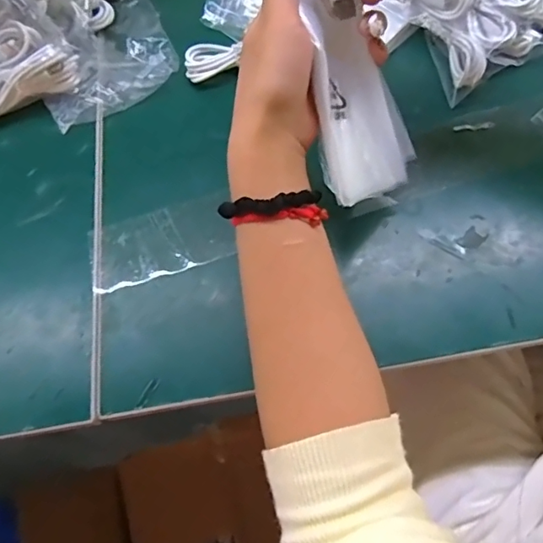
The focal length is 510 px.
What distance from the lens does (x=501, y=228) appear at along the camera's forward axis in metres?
0.355

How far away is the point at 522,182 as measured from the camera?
1.197 ft

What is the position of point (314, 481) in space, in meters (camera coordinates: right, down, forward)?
(0.023, 0.108, 0.272)

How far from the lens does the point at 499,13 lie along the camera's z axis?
38.0 centimetres

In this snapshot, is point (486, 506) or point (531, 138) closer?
point (531, 138)

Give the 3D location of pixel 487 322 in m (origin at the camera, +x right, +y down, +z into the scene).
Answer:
(0.148, 0.034, 0.338)

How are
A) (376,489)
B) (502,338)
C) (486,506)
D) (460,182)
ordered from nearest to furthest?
(376,489)
(502,338)
(460,182)
(486,506)

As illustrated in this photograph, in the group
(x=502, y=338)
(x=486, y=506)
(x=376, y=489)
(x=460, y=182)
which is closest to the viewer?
(x=376, y=489)

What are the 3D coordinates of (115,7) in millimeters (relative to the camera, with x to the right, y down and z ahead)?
(-148, -254, 480)

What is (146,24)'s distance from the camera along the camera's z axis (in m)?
0.463

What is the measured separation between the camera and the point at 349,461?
27.2 centimetres

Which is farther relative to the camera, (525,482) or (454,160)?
(525,482)

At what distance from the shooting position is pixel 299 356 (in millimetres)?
299

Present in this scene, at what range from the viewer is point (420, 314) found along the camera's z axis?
34.6 centimetres

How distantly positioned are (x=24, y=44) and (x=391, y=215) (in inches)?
12.96

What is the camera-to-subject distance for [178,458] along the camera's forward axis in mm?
917

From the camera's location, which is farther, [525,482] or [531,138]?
[525,482]

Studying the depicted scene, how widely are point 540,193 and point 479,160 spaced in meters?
0.051

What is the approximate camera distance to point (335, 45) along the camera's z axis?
11.87 inches

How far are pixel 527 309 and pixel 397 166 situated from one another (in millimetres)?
131

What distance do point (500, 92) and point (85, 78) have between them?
1.139 ft

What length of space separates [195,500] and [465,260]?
72.7 cm

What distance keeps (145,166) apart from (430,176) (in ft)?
0.749
